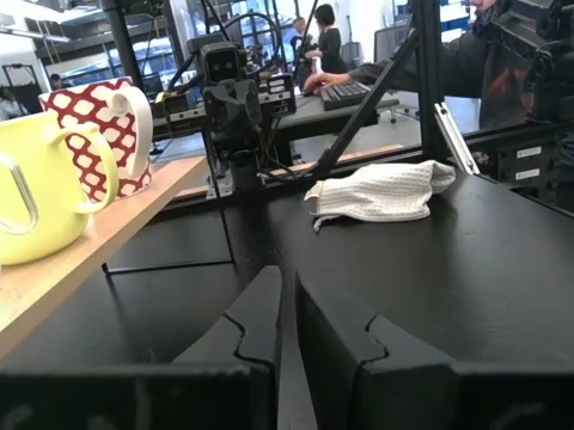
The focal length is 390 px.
depth reading for the patterned mug:
0.338 m.
the patterned mug in-plane gripper correction:
0.138 m left / 0.035 m up.
